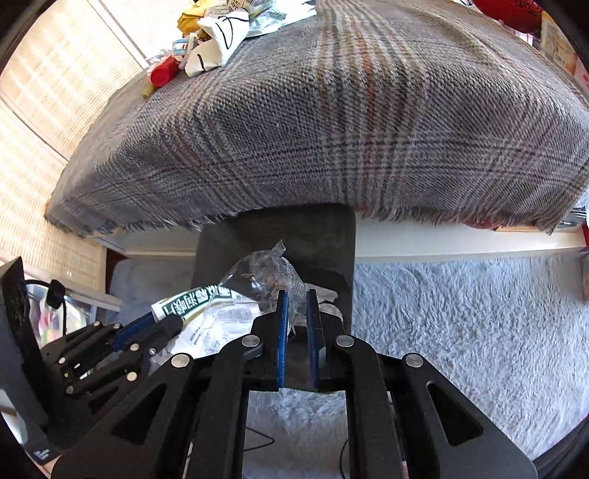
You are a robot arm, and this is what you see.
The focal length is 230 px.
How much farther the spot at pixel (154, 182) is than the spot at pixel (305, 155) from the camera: 3.6 centimetres.
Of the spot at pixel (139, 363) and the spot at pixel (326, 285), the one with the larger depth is the spot at pixel (326, 285).
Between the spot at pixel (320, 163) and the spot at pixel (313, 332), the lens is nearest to the spot at pixel (313, 332).
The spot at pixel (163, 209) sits 24.1 centimetres from the camera.
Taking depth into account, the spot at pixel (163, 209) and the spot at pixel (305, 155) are 19.0 centimetres apart.
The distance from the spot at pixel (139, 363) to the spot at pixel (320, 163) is 17.7 centimetres.
